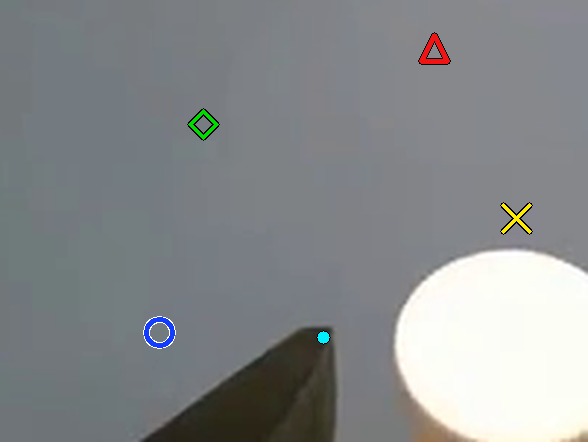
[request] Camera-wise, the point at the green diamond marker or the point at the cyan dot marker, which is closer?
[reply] the point at the cyan dot marker
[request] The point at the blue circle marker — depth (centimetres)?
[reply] 18.6 cm
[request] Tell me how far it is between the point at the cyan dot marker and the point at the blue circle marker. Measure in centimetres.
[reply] 8.6 cm
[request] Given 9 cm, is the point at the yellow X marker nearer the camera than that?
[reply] no
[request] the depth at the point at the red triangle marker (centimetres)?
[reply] 23.9 cm
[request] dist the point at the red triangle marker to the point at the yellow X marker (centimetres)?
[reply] 6.1 cm
